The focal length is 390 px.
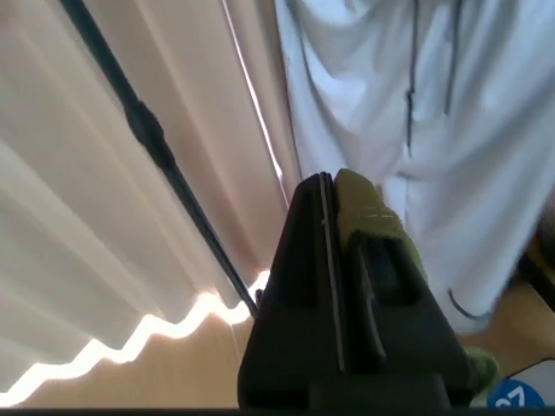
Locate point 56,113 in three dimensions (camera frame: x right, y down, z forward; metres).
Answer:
(-0.312, -0.134, 0.571)

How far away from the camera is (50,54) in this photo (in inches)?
19.80

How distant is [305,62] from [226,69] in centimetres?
12.3

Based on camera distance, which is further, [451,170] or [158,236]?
[158,236]

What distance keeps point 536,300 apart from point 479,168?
2.568 ft

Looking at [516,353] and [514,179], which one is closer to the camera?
[514,179]

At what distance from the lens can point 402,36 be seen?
0.407 m

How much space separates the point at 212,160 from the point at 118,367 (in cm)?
74.2

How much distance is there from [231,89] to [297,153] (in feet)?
0.525

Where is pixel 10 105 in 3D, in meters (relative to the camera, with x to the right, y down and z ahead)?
(-0.358, -0.138, 0.545)

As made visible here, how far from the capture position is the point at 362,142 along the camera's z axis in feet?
1.843

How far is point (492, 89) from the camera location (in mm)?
353

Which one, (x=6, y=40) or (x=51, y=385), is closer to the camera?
(x=6, y=40)

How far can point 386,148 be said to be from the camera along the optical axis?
21.94 inches

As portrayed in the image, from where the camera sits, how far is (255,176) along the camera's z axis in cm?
74.9

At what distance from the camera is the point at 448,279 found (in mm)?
674

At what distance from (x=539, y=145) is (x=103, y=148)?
0.590 metres

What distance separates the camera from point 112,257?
2.710 ft

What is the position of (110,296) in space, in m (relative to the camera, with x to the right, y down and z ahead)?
(-0.385, 0.204, 0.931)

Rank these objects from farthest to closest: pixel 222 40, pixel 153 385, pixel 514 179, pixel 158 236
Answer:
1. pixel 153 385
2. pixel 158 236
3. pixel 222 40
4. pixel 514 179

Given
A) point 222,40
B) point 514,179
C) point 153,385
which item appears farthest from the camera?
point 153,385

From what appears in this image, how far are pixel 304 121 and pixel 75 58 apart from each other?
1.049 feet

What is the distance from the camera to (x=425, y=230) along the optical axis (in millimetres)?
645
